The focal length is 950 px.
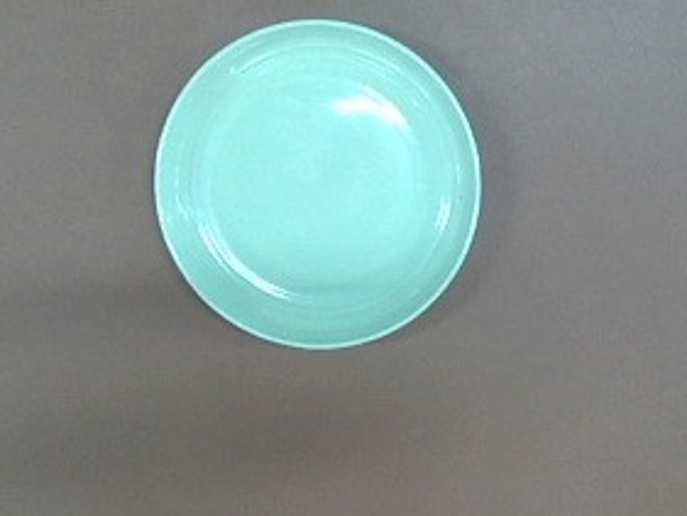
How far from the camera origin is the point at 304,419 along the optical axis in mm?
624

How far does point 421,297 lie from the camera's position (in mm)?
585

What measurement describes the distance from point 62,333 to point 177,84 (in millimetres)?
180

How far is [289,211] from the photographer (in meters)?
0.604

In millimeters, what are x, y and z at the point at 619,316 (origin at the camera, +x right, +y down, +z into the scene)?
(177, 38, 596)

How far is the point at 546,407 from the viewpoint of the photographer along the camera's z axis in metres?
0.608

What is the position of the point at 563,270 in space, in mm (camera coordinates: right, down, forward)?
(140, 8, 596)

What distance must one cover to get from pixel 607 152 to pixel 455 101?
10.2 centimetres

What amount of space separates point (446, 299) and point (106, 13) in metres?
0.276

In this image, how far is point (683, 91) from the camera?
22.63 inches

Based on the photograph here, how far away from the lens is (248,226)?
60.7 cm

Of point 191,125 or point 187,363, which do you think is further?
point 187,363

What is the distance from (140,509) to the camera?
643 millimetres

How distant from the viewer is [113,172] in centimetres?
61.4

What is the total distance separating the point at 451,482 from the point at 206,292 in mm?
204

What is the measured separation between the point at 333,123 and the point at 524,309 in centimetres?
16.8

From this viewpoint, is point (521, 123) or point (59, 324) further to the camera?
point (59, 324)

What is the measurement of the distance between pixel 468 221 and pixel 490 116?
68 millimetres

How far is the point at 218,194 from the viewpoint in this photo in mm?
605

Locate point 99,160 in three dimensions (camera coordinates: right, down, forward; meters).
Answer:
(-0.154, -0.061, 0.614)
